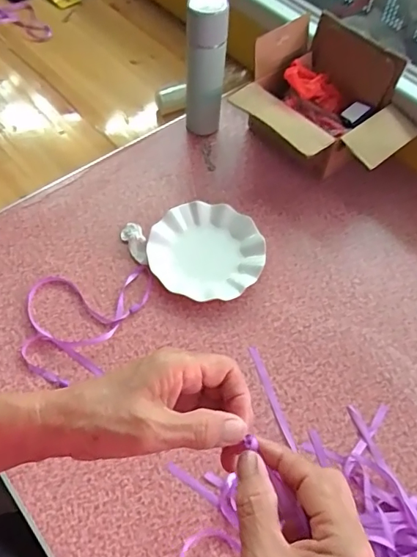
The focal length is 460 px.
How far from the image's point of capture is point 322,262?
0.757 metres

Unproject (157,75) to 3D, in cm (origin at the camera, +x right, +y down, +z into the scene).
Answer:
(-11.3, -45.5, 102.6)

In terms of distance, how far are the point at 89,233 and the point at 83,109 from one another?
40.9cm

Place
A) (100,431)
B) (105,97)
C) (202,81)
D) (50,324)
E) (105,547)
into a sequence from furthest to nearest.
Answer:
(105,97) > (202,81) > (50,324) > (105,547) > (100,431)

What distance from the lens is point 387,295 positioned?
73.4 centimetres

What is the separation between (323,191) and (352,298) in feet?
0.705

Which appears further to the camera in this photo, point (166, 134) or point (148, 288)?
point (166, 134)

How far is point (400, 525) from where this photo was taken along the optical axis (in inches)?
21.87

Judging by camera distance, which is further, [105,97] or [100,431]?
[105,97]

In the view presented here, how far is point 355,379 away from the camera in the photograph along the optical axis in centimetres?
65.9

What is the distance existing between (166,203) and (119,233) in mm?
100

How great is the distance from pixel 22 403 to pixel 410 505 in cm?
49.7

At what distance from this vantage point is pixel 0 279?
2.347ft

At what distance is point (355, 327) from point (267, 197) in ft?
0.911

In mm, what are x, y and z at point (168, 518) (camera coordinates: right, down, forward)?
(-47, 285, 559)

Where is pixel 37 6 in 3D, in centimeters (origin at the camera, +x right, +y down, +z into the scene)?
(-43.0, -68.1, 114.1)

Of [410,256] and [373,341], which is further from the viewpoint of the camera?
[410,256]

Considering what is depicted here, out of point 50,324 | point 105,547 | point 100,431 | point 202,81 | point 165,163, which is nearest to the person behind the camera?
point 100,431

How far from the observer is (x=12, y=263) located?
731 mm

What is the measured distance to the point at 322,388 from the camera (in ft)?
2.141

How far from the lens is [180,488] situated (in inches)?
22.77

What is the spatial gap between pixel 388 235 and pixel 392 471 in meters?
0.380

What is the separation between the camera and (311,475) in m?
0.273
